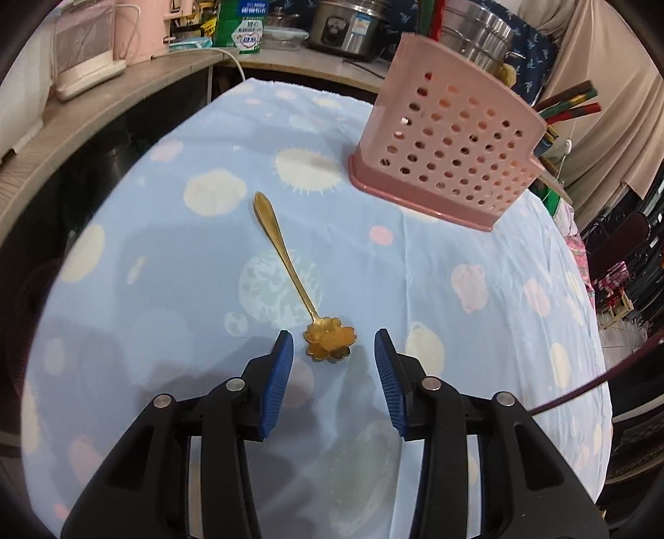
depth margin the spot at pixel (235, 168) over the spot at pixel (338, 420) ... 2.9 inches
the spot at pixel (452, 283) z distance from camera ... 7.4 inches
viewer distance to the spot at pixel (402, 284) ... 6.9 inches
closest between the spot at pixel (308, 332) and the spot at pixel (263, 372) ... the spot at pixel (263, 372)
